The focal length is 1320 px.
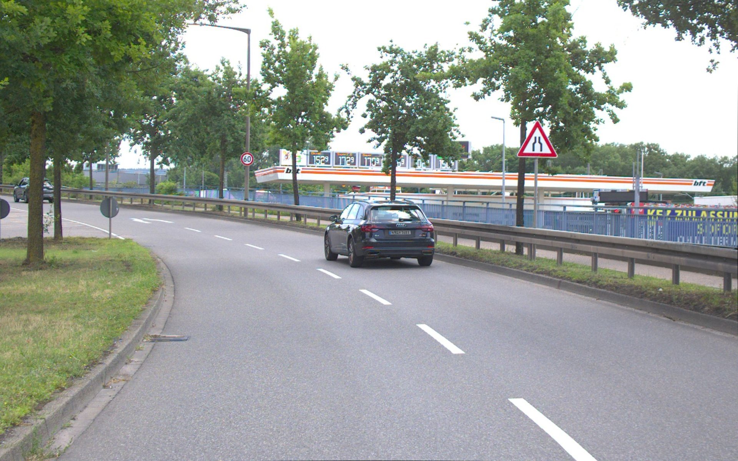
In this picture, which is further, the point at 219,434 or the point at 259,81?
the point at 259,81

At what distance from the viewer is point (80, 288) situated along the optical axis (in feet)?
65.0

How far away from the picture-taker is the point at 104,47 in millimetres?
15654

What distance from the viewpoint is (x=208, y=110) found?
64.1 metres

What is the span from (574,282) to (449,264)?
19.0 feet

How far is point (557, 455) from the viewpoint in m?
7.83

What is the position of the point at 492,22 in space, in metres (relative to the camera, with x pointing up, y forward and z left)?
(4.42, 28.85, -2.76)

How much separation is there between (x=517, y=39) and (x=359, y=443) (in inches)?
807

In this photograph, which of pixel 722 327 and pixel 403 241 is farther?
pixel 403 241

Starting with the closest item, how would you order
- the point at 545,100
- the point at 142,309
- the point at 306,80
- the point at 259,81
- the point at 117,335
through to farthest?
1. the point at 117,335
2. the point at 142,309
3. the point at 545,100
4. the point at 306,80
5. the point at 259,81

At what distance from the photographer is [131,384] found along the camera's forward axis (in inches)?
428

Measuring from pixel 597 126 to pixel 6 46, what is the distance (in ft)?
57.1

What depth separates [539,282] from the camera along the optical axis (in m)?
22.7

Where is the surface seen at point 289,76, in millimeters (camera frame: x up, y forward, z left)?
(5832, 51663, 3033)

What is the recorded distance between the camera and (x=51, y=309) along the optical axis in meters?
16.5

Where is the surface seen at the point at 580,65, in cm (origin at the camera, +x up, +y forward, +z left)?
(330, 2723, -443)

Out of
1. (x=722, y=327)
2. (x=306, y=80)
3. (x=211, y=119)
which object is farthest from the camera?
(x=211, y=119)

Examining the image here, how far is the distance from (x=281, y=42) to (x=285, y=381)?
42032 mm

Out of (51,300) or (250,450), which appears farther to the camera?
(51,300)

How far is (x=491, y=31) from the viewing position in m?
29.2

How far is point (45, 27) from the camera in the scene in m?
14.3

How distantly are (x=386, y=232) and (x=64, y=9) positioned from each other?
41.5 ft

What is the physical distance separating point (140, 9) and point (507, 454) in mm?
9301
